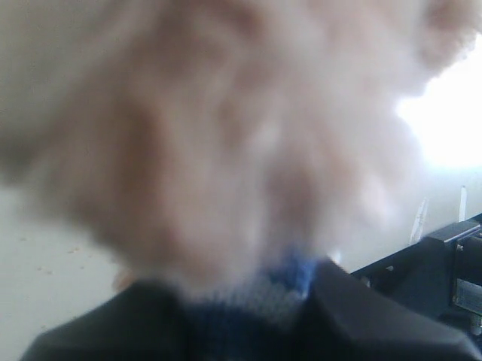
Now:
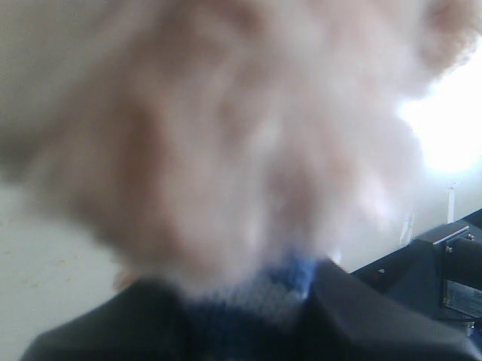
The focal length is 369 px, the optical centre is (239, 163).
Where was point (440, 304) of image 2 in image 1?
[450, 303]
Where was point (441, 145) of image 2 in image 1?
[454, 142]
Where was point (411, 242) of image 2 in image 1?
[421, 240]
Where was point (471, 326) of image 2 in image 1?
[480, 326]
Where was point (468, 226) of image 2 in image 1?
[479, 224]
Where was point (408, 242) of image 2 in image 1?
[418, 240]
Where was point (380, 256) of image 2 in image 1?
[390, 253]
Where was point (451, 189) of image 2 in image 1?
[463, 187]
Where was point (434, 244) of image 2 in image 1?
[444, 242]
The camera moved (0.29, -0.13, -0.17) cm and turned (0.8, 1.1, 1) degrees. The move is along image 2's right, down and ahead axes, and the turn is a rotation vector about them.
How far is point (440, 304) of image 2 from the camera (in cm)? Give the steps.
Same point in image 1: (450, 303)
Lens distortion: small
With the camera's turn undone = (450, 303) rotated by (-0.8, -1.1, -1) degrees = (444, 304)
Shift in x = 444 − 440 = 4 px, too small to triangulate
Depth by eye ≈ 50.8 cm
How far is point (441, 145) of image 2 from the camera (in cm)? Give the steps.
Same point in image 1: (454, 142)
Lens distortion: small
With the camera's turn undone = (454, 142) rotated by (-0.8, -1.1, -1) degrees = (444, 144)
Shift in x = 444 − 441 = 3 px, too small to triangulate
Depth by eye ≈ 52.3 cm
